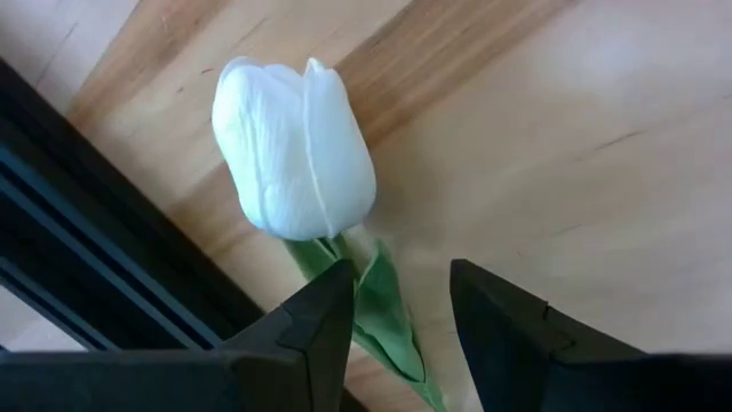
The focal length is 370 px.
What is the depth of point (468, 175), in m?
0.097
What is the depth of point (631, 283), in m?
0.103
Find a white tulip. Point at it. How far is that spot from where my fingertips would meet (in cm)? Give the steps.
Where the fingertips would meet: pixel (403, 274), depth ~ 11.0 cm
White tulip: pixel (286, 127), depth ~ 7.9 cm
Forward = object depth - fingertip depth = 7.9 - 11.0 = -3.1 cm
Right of the fingertips ~ -2.8 cm
Down from the fingertips ~ -3.7 cm
Straight-line distance = sqrt(forward**2 + right**2 + down**2) = sqrt((-3.1)**2 + (-2.8)**2 + (-3.7)**2) = 5.6 cm
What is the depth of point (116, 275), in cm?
12.1
